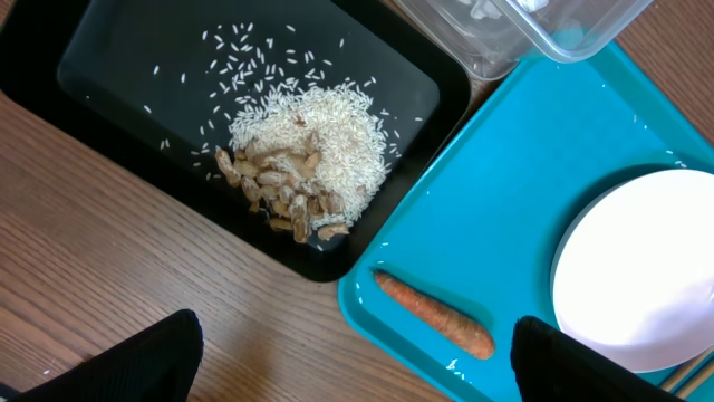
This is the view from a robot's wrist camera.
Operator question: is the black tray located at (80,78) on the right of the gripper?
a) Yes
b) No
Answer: b
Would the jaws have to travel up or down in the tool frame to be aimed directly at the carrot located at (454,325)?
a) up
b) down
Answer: b
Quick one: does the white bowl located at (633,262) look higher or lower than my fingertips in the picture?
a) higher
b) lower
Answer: a
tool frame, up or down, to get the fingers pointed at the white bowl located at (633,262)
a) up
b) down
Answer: b
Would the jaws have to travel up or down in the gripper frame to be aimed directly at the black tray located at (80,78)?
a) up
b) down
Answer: a
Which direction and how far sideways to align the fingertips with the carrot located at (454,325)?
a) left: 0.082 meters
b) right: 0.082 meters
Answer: b
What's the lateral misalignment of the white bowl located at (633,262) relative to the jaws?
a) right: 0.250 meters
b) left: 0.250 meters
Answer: a
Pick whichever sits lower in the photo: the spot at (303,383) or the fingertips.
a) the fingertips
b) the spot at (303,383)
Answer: b
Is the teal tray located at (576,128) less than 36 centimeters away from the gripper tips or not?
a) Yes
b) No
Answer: a
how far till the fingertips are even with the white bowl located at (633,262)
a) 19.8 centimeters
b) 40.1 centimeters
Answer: a
